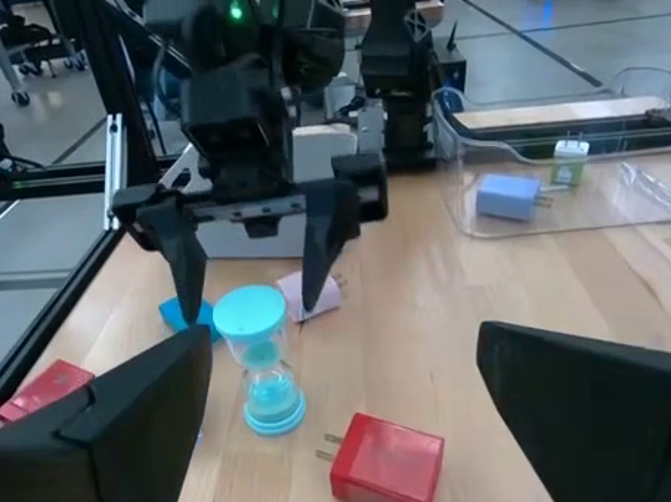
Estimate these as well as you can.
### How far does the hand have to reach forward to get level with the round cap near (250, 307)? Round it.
6 inches ahead.

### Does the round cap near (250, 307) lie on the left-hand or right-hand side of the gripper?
The answer is left.

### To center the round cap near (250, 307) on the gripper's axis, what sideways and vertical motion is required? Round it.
The gripper should go 2 inches to the left and 3 inches down.

